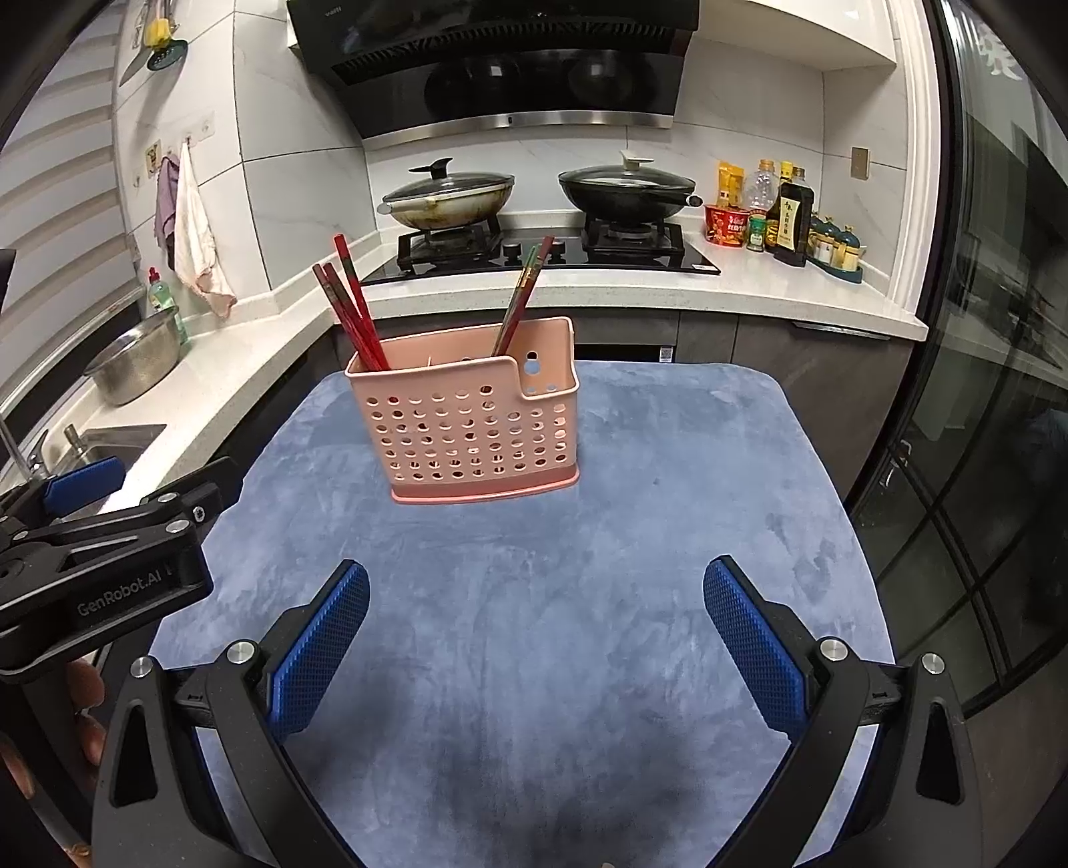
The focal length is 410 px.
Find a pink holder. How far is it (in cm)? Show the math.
Pixel: (461, 426)
Edges: (367, 428), (576, 401)
Apparent size = sqrt((576 - 367)**2 + (428 - 401)**2) = 211 px
Real size ~ 17.9 cm
Distance from the camera = focal length * real size / apparent size = 410 * 17.9 / 211 = 34.8 cm
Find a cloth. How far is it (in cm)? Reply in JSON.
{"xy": [205, 266], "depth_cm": 58.5}
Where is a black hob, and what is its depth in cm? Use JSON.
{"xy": [484, 245], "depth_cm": 89.7}
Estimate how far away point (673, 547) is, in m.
0.334
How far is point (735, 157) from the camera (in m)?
0.907
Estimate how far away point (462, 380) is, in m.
0.306
